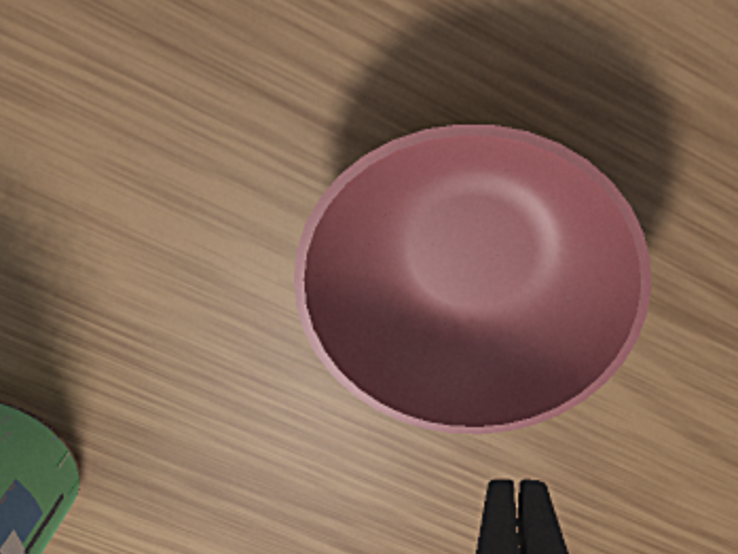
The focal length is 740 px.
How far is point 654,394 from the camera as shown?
262 mm

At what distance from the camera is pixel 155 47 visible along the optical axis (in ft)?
0.733

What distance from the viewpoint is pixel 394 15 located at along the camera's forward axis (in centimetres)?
21.0

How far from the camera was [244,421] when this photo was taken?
0.290 meters

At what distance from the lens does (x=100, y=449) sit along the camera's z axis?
1.002 ft

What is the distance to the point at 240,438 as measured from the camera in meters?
0.295

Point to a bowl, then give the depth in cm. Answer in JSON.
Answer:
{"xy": [472, 280], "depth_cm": 24.4}

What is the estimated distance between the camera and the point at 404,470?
0.293 meters
